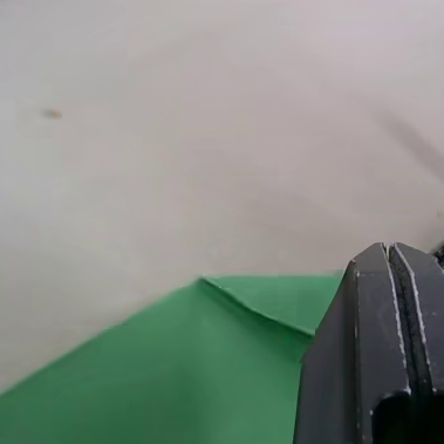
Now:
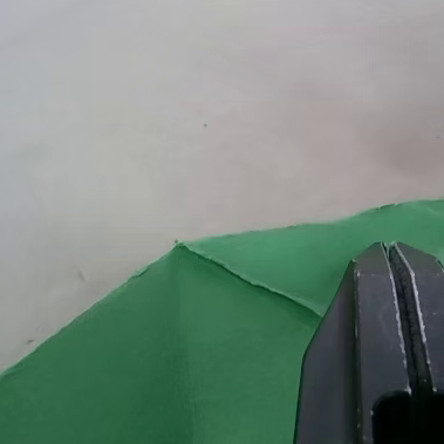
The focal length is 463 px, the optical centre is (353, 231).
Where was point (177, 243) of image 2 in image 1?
[200, 276]
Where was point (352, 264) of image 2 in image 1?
on the gripper
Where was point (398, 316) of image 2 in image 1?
on the gripper
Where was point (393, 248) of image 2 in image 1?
on the gripper
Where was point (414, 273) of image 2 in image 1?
on the gripper
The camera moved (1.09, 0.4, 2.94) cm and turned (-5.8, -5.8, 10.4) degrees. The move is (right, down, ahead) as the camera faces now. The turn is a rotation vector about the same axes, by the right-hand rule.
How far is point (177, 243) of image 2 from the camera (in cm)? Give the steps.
In image 1: (200, 276)
Lens distortion: small
Without the rotation = (200, 276) rotated by (5.8, 5.8, -10.4) degrees = (257, 250)
Disparity in x = 257 - 177 = 80 px
Pixels from centre = 257 - 353 = -96 px
Depth = (focal length * move right - pixels from centre * move ahead) / disparity = (463 * 1.09 - (-96) * 2.94) / 80 = (504.67 - (-282.24)) / 80 = 786.91 / 80 = 9.8 cm
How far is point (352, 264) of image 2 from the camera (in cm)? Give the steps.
In image 1: it moves with the camera, so can't triangulate
Estimated depth ≈ 8.1 cm
